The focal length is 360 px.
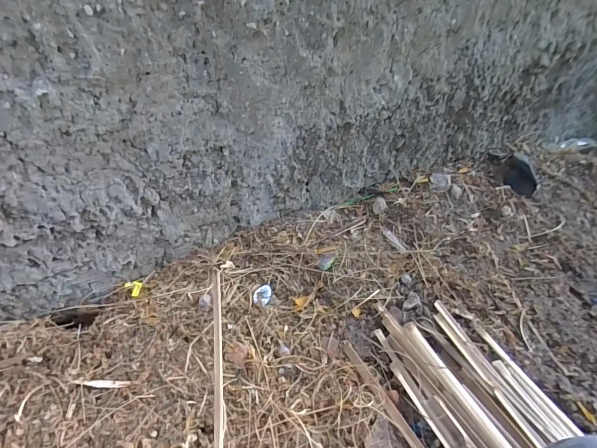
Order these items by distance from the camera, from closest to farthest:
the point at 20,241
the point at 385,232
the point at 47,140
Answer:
the point at 47,140 < the point at 20,241 < the point at 385,232

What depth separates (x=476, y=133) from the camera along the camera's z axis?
140.5cm

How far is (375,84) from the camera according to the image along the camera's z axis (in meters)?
1.042

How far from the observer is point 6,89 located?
0.645m

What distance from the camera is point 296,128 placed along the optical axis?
99.3cm

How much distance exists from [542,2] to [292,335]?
1336 millimetres

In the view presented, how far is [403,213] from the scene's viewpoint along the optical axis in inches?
48.45

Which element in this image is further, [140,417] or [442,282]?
[442,282]

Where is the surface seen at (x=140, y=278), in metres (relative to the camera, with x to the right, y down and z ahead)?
(-0.452, 0.157, 1.030)

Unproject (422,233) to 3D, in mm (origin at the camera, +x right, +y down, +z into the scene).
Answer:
(408, 31, 1183)

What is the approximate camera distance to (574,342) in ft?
2.996

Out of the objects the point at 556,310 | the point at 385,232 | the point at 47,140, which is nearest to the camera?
the point at 47,140

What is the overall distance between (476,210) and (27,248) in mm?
1346

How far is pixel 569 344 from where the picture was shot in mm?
909

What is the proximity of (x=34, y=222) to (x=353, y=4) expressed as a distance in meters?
0.895

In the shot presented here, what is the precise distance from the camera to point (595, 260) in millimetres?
1145

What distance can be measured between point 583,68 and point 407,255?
4.120ft

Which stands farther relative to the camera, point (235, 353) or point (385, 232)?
point (385, 232)

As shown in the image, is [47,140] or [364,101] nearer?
[47,140]

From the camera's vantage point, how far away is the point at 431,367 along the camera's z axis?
83.6 cm

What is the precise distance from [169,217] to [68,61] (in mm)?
417

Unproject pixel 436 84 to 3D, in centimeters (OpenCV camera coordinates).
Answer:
(44.4, -44.8, 115.6)

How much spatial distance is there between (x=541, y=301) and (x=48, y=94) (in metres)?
1.283
